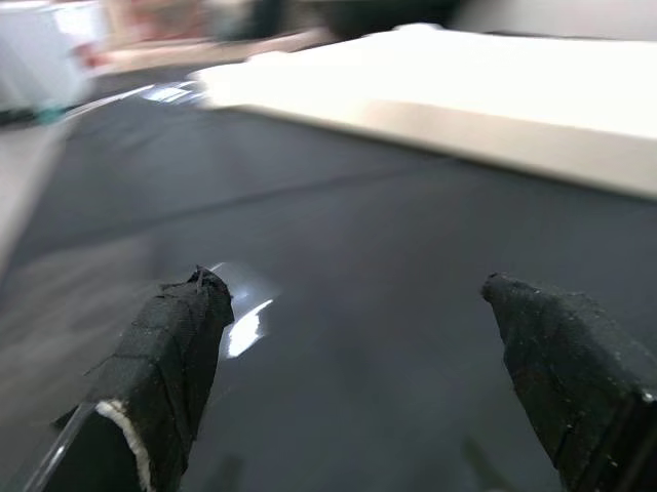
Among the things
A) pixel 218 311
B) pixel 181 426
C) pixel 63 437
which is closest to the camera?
pixel 63 437

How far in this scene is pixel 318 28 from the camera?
0.92 metres

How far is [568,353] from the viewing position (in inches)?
2.83

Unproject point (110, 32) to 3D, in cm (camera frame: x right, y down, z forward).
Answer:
(-52.7, -51.3, 99.4)

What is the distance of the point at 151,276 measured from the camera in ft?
0.70

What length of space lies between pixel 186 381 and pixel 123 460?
18 mm

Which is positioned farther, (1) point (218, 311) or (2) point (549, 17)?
(2) point (549, 17)

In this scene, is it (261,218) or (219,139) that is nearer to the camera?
(261,218)

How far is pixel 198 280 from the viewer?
0.09m

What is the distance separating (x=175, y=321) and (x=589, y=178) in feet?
0.93

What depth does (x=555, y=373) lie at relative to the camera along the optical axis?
0.08m

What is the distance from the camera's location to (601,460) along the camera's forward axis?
6.5 cm

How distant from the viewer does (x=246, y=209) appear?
0.27m

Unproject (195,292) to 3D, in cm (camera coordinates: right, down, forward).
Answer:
(-2.7, 0.9, 8.5)

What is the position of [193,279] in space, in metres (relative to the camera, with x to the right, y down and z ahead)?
(-0.032, 0.007, 0.097)

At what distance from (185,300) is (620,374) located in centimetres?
7.3

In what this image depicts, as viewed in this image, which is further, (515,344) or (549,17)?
(549,17)

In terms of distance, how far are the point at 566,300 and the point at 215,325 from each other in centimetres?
7.1

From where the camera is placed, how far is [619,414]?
61mm

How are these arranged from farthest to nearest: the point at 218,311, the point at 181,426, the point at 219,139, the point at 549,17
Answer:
the point at 549,17, the point at 219,139, the point at 218,311, the point at 181,426

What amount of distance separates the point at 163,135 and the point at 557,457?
0.42 metres

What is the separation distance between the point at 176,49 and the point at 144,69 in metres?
0.11

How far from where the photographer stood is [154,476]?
67 mm
